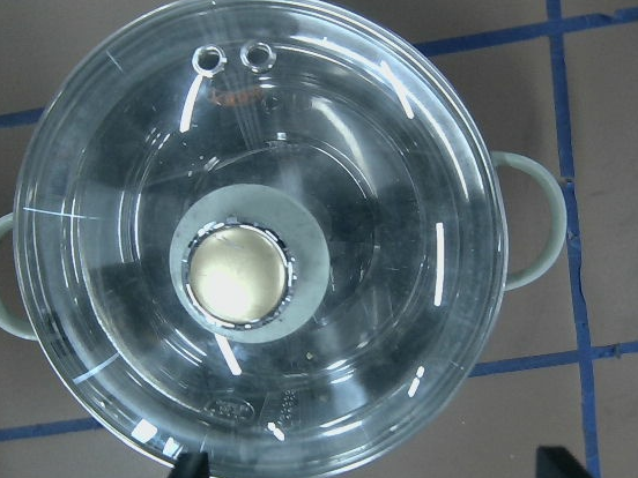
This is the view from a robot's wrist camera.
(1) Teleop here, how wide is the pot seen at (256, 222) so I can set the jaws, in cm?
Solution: 24.9
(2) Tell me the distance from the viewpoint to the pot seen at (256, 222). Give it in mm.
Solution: 217
